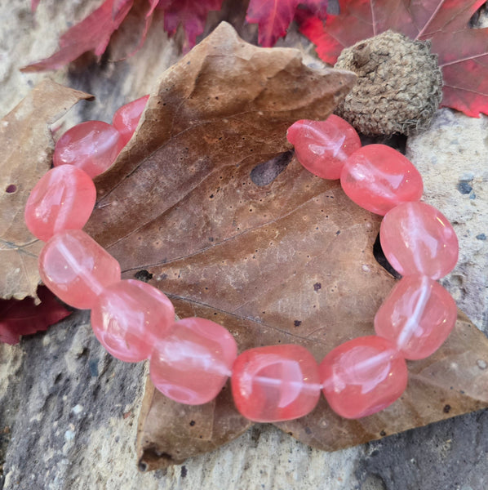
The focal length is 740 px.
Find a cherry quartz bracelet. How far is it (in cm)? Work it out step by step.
Location: (208, 342)
Edge pixels: (42, 251), (453, 313)
Size in pixels = √((453 - 42)² + (313 - 251)²) = 416 px
Real size ≈ 7.4 cm
Distance from the camera = focal length · real size / size in pixels = 740 · 7.4 / 416 = 13.2 cm
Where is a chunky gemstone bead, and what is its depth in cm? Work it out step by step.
Location: (275, 383)
Edge pixels: (232, 388), (318, 378)
Size in pixels = √((318 - 232)² + (388 - 378)²) = 87 px
Real size ≈ 1.5 cm
Distance from the camera = focal length · real size / size in pixels = 740 · 1.5 / 87 = 12.8 cm
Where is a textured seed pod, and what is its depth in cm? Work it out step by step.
Location: (391, 85)
Edge pixels: (376, 134), (405, 36)
Size in pixels = √((405 - 376)² + (134 - 36)²) = 102 px
Real size ≈ 2.0 cm
Distance from the camera = focal length · real size / size in pixels = 740 · 2.0 / 102 = 14.5 cm
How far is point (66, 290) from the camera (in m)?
0.133
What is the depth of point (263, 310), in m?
0.140
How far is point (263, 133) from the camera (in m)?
0.141
